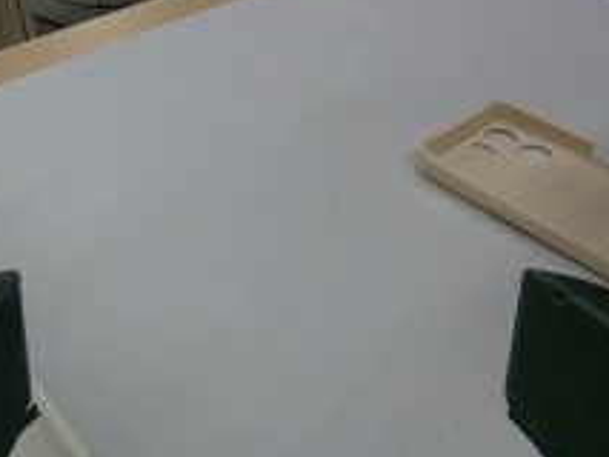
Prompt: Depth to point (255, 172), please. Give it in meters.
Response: 0.347

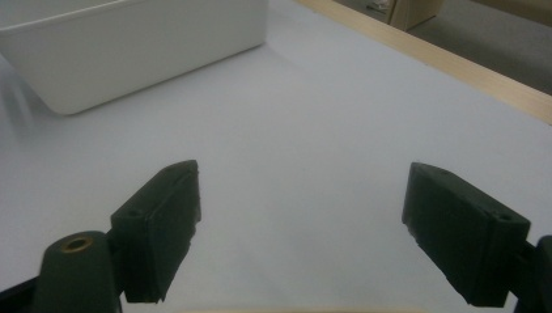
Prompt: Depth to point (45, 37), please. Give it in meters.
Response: 0.231

